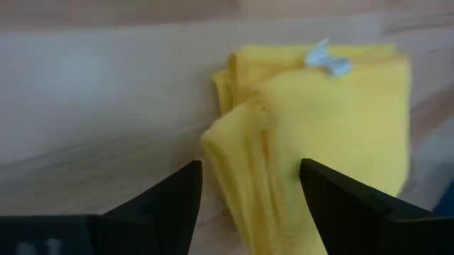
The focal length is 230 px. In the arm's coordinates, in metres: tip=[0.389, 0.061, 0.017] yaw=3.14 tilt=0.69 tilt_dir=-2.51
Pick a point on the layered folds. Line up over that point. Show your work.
Layered folds: at (241, 170)
Spot straight below the gripper: (250, 169)
Gap right in the picture ~ -0.010 m
Gap up in the picture ~ 0.001 m
Picture right, in the arm's axes = (cos(yaw), sin(yaw)) = (cos(3.14), sin(3.14)) = (-1.000, 0.002)
Picture up, in the arm's axes = (-sin(yaw), cos(yaw)) = (-0.002, -1.000)
Move = gap right * picture right + gap up * picture up = -0.010 * (-1.000, 0.002) + 0.001 * (-0.002, -1.000) = (0.010, -0.001) m
Target = tip + move = (0.389, 0.061) + (0.010, -0.001) = (0.399, 0.060) m
Distance to move = sqrt(0.010**2 + (-0.001)**2) = 0.010 m
Lined up already (within 0.02 m)? 0.010 < 0.02, so yes
